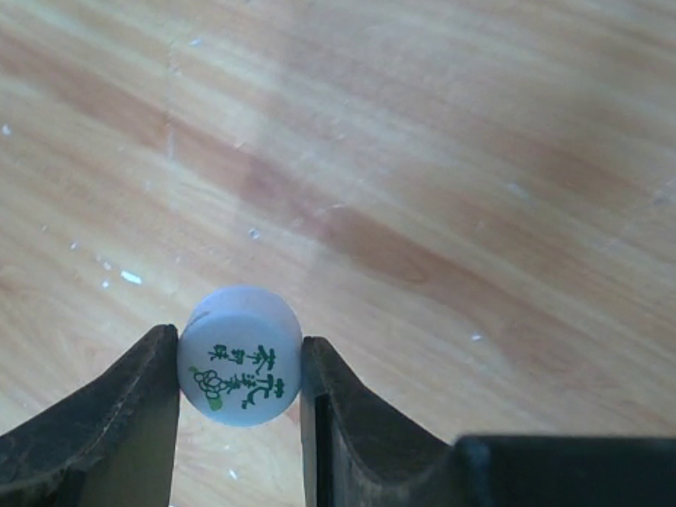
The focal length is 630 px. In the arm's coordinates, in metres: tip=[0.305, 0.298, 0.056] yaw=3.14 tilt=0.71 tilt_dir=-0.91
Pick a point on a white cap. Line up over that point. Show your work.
White cap: pixel (238, 349)
Spot straight below the gripper: (240, 342)
Error right in the picture ≈ 0.007 m
Error up in the picture ≈ 0.004 m
Picture right, in the arm's axes = (cos(yaw), sin(yaw)) = (cos(3.14), sin(3.14)) = (-1.000, 0.002)
Picture up, in the arm's axes = (-sin(yaw), cos(yaw)) = (-0.002, -1.000)
Move = error right × picture right + error up × picture up = 0.007 × (-1.000, 0.002) + 0.004 × (-0.002, -1.000) = (-0.007, -0.004) m
Target = tip + move = (0.305, 0.298) + (-0.007, -0.004) = (0.298, 0.294) m
Length of the move = √((-0.007)² + (-0.004)²) = 0.008 m
Lined up to begin with (within 0.02 m)? 0.008 < 0.02, so yes
